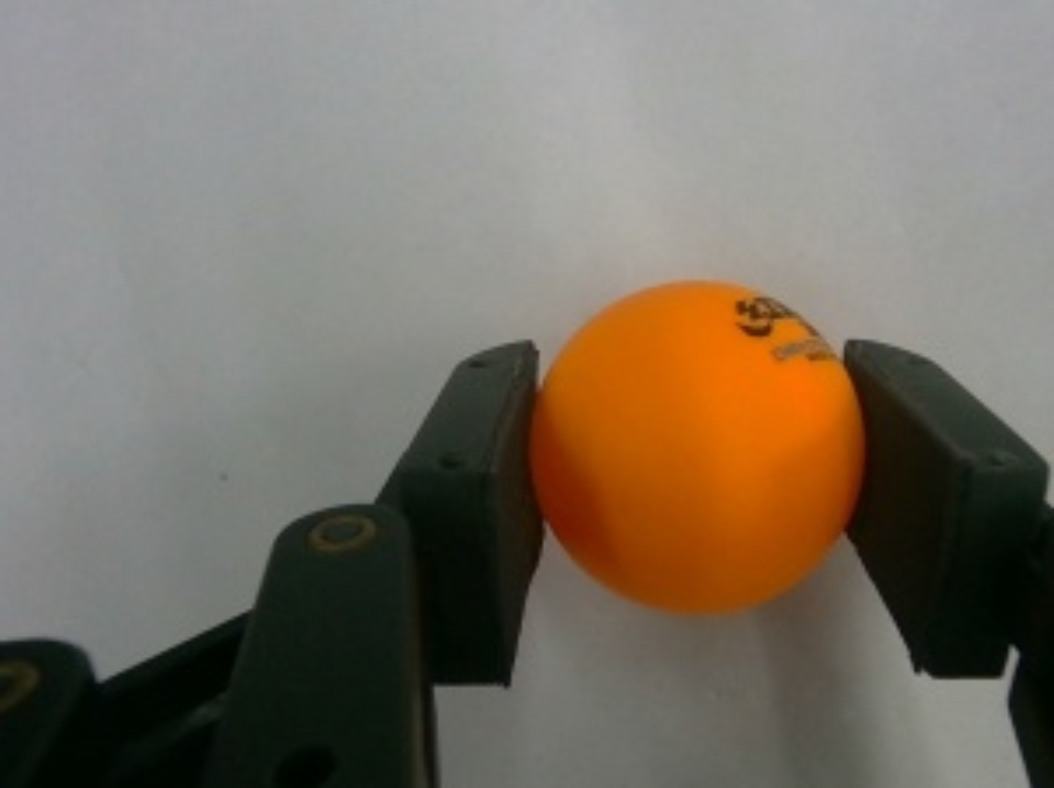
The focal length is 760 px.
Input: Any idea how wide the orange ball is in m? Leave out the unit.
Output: 0.040
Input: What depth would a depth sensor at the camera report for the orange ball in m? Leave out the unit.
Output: 0.084
